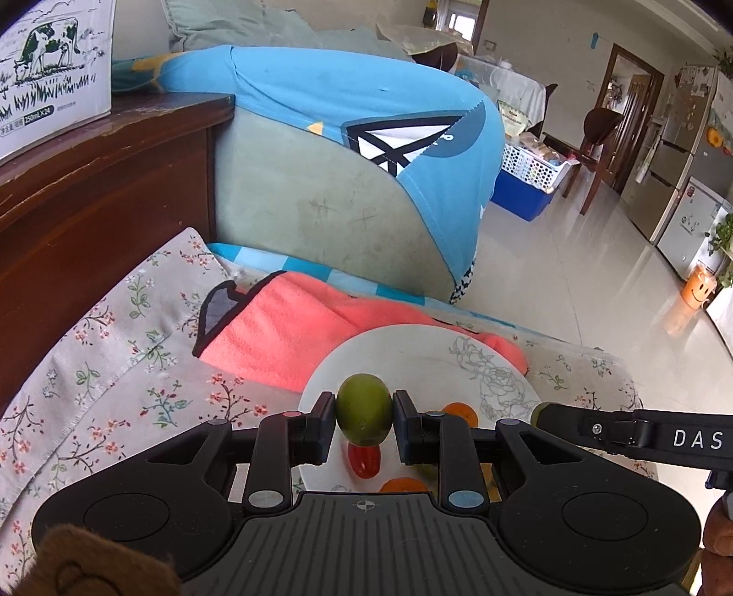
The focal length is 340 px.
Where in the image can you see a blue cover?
(344, 138)

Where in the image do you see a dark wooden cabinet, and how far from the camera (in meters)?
[92, 193], 0.191 meters

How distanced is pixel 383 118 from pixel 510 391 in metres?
0.268

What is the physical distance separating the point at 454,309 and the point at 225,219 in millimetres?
302

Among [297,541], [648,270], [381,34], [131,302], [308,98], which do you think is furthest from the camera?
[648,270]

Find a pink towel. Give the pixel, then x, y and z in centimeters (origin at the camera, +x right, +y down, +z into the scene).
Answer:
(284,335), at (-6.4, 1.4, 26.1)

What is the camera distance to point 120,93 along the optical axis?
30.6 centimetres

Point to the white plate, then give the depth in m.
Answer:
(412, 353), 0.279 m

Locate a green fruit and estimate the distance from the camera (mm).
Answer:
[364, 408], 134 mm

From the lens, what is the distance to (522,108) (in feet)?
5.809

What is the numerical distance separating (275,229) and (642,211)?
3376mm

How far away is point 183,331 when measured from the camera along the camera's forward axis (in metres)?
0.279

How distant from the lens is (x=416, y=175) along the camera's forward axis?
30.4 cm

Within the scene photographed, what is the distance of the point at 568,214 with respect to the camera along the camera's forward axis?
1.867 meters

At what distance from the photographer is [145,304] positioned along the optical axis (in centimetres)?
26.3

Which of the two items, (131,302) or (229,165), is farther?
(229,165)

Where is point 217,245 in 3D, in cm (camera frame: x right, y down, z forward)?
(-17.4, -8.3, 36.6)

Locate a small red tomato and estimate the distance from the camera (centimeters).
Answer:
(364,461), 19.9 centimeters

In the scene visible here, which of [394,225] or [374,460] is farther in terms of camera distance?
[394,225]

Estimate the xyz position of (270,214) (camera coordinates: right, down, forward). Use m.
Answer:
(-0.113, -0.120, 0.379)

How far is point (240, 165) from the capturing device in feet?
1.145

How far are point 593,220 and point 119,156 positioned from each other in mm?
2582

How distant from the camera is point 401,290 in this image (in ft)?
1.280
